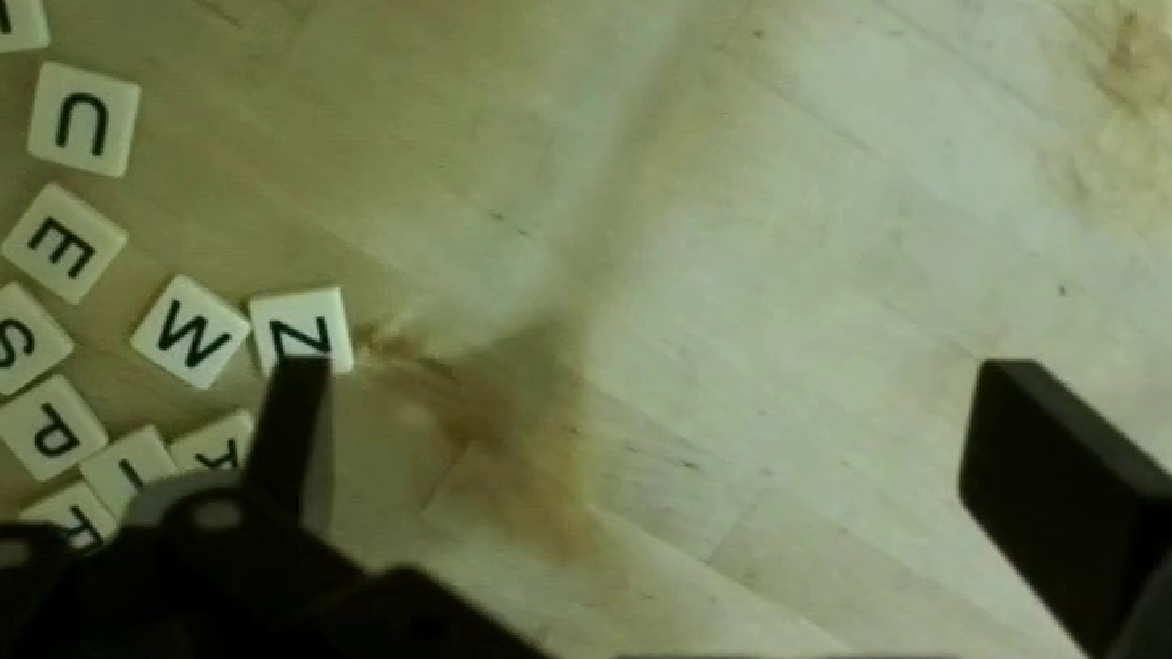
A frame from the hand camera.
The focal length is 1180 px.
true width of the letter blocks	1.9cm.
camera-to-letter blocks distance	22.4cm.
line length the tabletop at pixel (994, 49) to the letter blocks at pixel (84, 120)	17.2cm.
